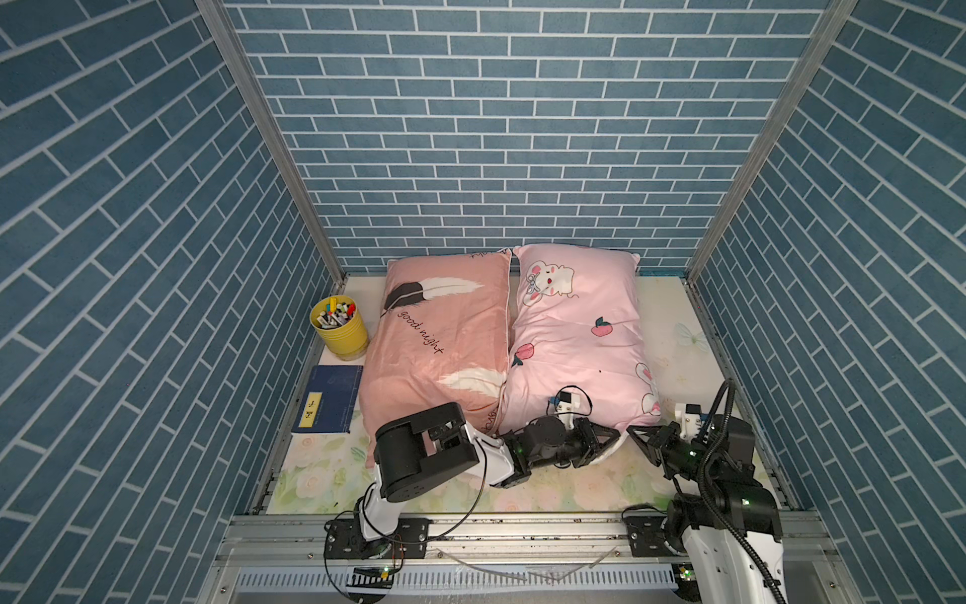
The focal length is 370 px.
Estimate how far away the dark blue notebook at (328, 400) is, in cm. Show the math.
Real size ≈ 13.4 cm
Endpoints: (303, 394), (354, 405)
Apparent size = √((354 - 303)² + (405 - 394)²) = 52 px
Distance = focal length × real size / apparent size = 370 × 13.4 / 52 = 95.3 cm
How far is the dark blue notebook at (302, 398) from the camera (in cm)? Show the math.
Real size ≈ 17.6 cm
Endpoints: (291, 431), (313, 365)
Apparent size = √((313 - 291)² + (431 - 365)²) = 70 px
Distance = focal length × real size / apparent size = 370 × 17.6 / 70 = 93.0 cm
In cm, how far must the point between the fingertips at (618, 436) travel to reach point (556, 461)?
15.0
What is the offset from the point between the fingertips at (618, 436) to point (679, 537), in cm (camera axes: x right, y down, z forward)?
8.0, 14.9, -10.2
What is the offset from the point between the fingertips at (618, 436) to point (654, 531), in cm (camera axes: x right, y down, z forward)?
6.6, 18.5, -2.3
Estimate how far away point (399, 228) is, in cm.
112.8
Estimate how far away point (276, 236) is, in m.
0.93
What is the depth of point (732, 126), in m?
0.90
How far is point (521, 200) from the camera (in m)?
1.05
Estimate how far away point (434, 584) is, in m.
0.71
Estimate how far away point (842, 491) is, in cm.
73.0
